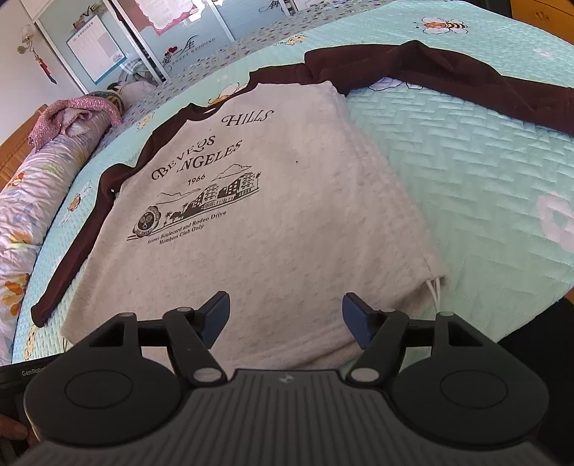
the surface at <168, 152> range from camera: 43.9 centimeters
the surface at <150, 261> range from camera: 27.6 centimeters
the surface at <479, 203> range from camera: 16.4 centimeters
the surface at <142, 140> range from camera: 63.7 centimeters
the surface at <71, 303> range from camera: 27.4 centimeters
